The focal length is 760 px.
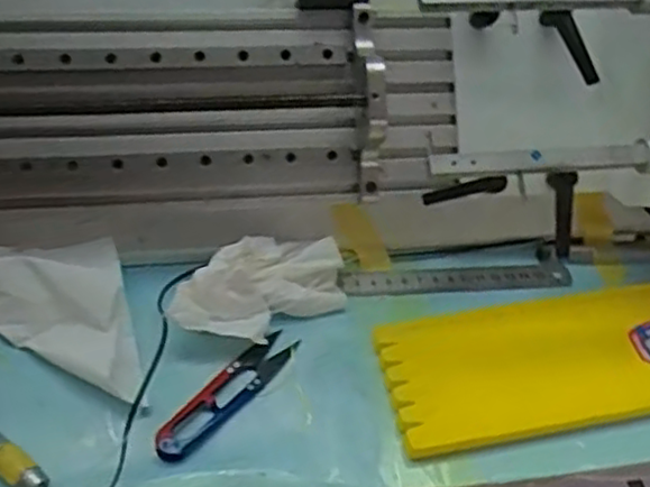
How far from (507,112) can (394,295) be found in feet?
0.456

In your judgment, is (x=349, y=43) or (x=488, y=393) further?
(x=349, y=43)

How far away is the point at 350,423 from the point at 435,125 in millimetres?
195

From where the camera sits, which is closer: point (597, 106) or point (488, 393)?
point (488, 393)

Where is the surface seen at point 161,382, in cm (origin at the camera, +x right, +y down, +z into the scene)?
(-8.9, 7.5, 41.7)

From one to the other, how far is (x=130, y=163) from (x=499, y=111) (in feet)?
0.765

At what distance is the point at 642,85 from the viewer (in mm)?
443

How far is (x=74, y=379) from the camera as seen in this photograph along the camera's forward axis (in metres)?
0.415

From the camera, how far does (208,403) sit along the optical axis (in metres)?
0.418

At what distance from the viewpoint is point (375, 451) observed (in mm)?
406

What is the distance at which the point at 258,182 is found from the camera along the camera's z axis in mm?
467

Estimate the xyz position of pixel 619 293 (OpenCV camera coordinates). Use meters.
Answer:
(0.188, 0.032, 0.484)

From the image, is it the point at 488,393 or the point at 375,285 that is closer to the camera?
the point at 488,393

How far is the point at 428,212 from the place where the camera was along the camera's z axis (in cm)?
49.8

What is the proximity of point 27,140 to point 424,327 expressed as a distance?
0.847ft

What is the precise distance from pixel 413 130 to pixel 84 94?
0.667ft

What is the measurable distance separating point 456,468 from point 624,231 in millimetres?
220

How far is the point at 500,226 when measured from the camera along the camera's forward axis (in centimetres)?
50.9

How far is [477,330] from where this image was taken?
0.447m

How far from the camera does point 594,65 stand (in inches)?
18.13

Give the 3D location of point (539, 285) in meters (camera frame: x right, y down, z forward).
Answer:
(0.142, 0.028, 0.502)
